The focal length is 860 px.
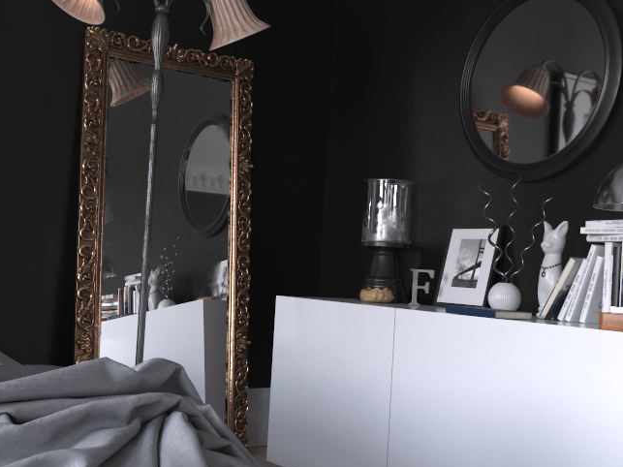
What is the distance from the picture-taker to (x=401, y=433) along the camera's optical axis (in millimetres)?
3544

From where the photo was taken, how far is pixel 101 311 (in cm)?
424

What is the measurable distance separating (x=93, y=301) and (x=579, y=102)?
246 cm

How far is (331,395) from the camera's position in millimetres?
3949

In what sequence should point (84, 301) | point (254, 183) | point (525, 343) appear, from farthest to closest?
point (254, 183) → point (84, 301) → point (525, 343)

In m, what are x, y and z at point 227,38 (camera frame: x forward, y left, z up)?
(4.00, 0.39, 0.91)

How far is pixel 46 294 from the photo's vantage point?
424 cm

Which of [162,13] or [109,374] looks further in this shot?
[162,13]

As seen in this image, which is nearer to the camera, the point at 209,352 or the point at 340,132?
the point at 209,352

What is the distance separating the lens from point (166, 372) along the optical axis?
216cm

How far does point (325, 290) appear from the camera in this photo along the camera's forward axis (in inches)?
203

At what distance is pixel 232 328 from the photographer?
15.3 feet

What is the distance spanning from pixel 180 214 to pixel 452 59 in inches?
64.0

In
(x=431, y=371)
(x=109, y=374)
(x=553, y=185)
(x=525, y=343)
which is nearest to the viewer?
(x=109, y=374)

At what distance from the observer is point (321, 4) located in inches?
205

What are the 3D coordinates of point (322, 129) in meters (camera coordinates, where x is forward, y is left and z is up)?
(5.22, -0.06, 0.63)

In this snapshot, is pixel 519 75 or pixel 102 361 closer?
pixel 102 361

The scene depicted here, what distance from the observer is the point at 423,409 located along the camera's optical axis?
345 cm

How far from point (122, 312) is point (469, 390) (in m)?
1.88

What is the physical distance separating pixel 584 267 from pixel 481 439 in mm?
748

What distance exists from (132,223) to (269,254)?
3.05ft

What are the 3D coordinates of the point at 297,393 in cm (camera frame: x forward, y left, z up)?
(417, 7, -78)

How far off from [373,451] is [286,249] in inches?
65.8
